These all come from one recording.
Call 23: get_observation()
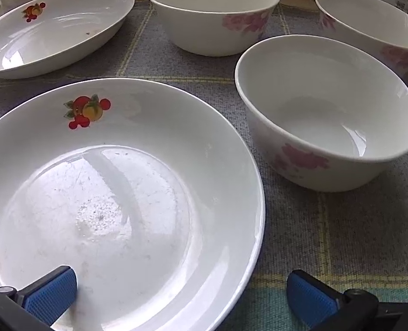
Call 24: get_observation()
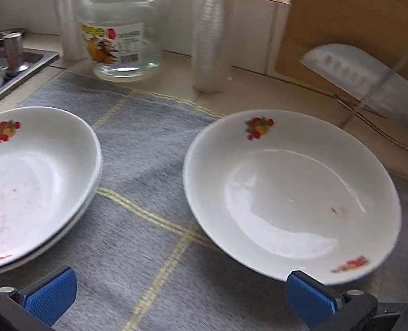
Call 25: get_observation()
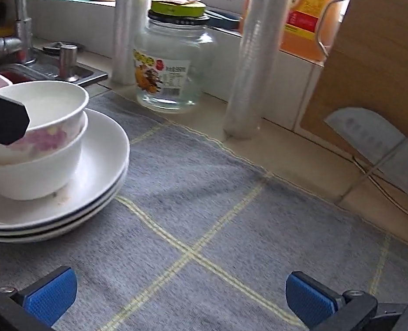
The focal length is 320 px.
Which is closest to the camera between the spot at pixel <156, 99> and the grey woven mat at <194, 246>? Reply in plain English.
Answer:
Of the grey woven mat at <194, 246> and the spot at pixel <156, 99>, the one nearer the lens is the grey woven mat at <194, 246>.
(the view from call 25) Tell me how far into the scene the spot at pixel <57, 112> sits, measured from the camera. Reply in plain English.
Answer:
The spot at pixel <57, 112> has a depth from the camera of 26cm.
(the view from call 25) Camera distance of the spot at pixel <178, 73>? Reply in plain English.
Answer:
The camera is separated from the spot at pixel <178, 73> by 41cm.
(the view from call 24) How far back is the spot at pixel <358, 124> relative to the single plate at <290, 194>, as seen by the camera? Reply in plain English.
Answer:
The extra depth of the spot at pixel <358, 124> over the single plate at <290, 194> is 9cm.
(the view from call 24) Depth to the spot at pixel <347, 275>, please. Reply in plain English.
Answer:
The depth of the spot at pixel <347, 275> is 19cm.
